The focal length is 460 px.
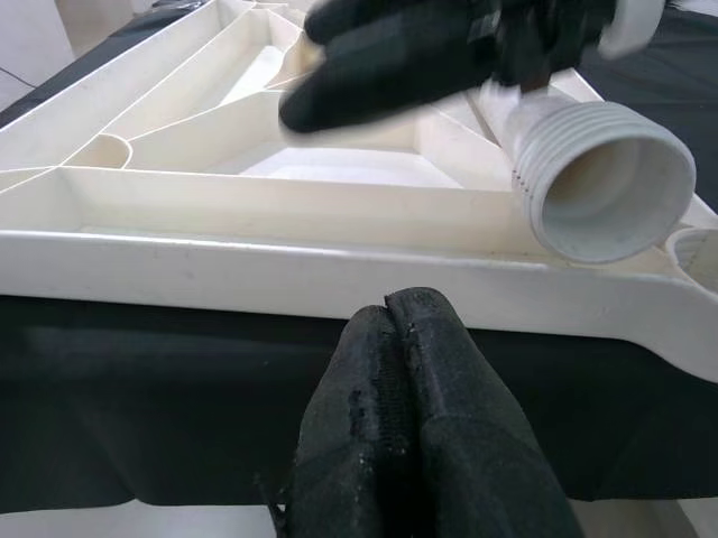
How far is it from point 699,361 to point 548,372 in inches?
2.63

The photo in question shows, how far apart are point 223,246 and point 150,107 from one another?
0.658 feet

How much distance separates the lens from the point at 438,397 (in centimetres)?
6.2

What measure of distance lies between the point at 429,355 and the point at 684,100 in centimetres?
54.3

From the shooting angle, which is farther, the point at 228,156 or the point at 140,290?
the point at 228,156

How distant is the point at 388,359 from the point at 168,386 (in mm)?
182

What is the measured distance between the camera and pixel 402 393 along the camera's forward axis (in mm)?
65

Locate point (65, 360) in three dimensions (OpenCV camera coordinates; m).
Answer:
(-0.138, 0.043, 0.211)

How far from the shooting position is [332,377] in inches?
2.78

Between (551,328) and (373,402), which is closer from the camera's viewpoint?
(373,402)

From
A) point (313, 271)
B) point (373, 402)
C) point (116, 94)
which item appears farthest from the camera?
point (116, 94)

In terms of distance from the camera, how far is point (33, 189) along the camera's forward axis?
0.228m

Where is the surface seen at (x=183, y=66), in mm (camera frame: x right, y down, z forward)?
(-153, -171, 387)

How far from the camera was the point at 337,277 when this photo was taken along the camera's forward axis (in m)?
0.200

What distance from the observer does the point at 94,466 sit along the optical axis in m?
0.254

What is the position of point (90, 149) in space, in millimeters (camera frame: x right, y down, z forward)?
(-164, -71, 273)

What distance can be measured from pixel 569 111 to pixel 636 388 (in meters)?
0.138

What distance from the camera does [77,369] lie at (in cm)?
21.4

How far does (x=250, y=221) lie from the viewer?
0.833 ft

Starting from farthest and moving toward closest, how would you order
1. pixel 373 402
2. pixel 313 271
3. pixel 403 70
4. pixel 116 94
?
pixel 116 94 > pixel 313 271 > pixel 403 70 > pixel 373 402

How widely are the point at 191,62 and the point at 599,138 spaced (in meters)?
0.367

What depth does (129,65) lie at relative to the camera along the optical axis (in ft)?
1.186

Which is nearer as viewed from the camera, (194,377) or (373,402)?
(373,402)
